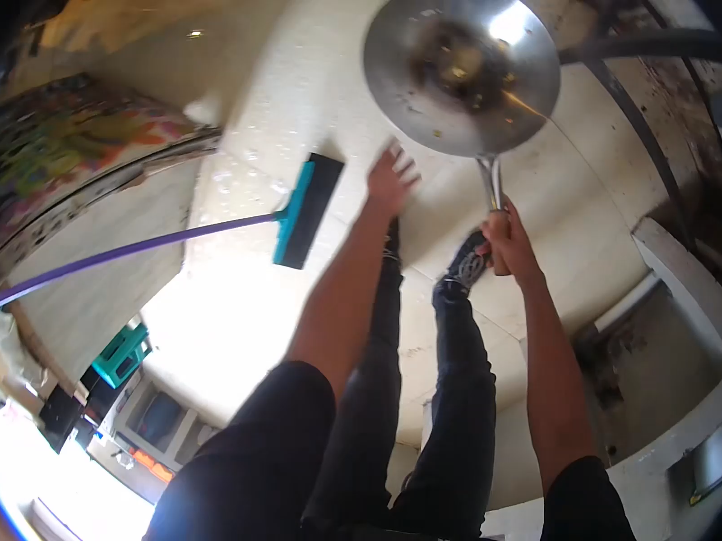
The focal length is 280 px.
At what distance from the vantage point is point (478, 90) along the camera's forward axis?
17.25 inches

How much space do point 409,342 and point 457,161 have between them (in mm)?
674

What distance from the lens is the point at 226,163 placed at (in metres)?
0.749

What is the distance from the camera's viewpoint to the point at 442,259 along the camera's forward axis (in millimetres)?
796

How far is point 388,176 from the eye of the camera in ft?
1.449

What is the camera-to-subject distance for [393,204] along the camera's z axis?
1.404 feet

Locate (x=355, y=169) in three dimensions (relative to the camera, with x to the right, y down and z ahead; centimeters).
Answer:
(-1.7, -26.6, 70.1)

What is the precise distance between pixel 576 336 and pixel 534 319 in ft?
2.467

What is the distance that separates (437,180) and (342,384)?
59.0cm

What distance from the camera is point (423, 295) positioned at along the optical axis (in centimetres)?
87.3

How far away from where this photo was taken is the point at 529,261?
389 mm

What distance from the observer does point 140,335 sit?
146.5 centimetres

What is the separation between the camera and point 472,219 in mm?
708

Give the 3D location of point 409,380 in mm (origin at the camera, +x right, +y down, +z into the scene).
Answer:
(204, 467, 1095)

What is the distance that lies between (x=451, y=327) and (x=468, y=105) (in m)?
0.482

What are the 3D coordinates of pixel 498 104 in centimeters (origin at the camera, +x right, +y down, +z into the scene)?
(27.6, -33.8, 43.7)
